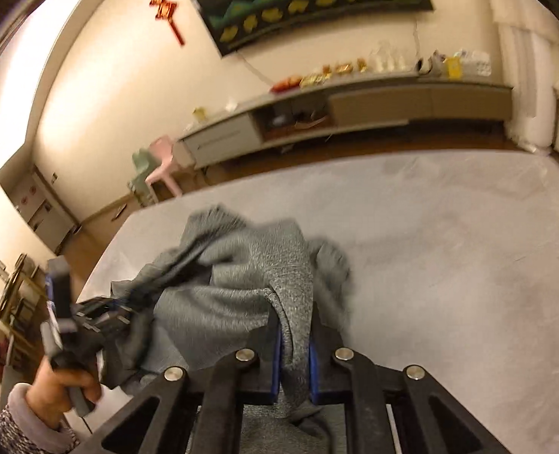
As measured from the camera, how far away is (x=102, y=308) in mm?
226

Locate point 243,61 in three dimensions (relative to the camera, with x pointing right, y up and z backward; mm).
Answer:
(-269, 1203, -1377)

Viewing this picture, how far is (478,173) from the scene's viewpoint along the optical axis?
28.8 centimetres

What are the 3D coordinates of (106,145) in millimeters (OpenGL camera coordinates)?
(-2111, 1039, -2153)

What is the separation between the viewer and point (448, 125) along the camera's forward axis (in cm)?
109.6

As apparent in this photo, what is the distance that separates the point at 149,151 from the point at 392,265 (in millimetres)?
2516

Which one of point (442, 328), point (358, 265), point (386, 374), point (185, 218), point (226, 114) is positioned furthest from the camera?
point (226, 114)

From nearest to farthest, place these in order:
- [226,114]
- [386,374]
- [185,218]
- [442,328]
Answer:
[386,374]
[442,328]
[185,218]
[226,114]

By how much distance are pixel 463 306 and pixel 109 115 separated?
2961 mm

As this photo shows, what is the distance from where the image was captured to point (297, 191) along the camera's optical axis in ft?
1.412

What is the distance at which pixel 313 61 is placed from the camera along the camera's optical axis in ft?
4.207

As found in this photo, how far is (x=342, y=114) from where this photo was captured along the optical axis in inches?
47.69

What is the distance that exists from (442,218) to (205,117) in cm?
192.4

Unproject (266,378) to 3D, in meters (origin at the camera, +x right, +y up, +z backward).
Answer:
(-0.005, -0.052, -0.068)

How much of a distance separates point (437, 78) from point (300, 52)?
2.893 ft

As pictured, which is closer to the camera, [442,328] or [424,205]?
[442,328]

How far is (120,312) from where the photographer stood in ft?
0.807

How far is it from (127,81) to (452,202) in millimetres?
2529

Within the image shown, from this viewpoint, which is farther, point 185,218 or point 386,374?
point 185,218

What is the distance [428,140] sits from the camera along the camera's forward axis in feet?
3.717

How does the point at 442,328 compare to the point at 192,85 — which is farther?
the point at 192,85

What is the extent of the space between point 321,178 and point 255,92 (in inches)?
57.61

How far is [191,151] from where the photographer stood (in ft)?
5.448
